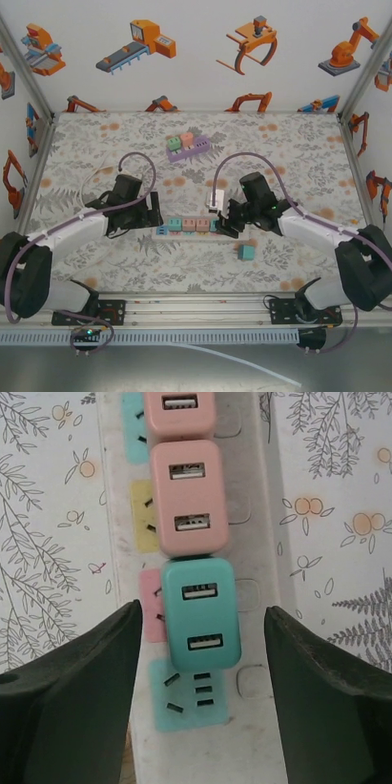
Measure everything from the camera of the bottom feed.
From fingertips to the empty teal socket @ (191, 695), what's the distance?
The fingertips are 50 millimetres from the empty teal socket @ (191, 695).

